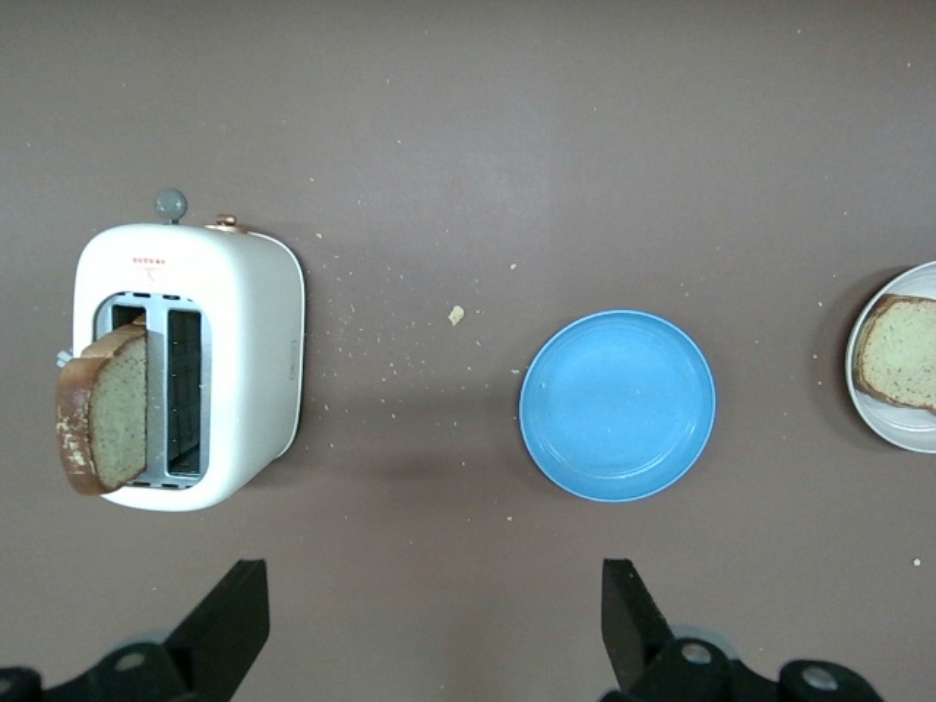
Which way must the blue plate near (x=619, y=388) move to reach the top bread slice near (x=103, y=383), left or right?
left

In relation to the toaster, is the blue plate near (x=619, y=388) right or left in the image?
right

If the top bread slice were pushed to the blue plate near (x=619, y=388), would it move closer to the viewer or farther from the viewer?
farther

Considering only width, is the blue plate near (x=619, y=388) narrow enough to pass between fingers opened to 10 inches? (Y/N)
Y

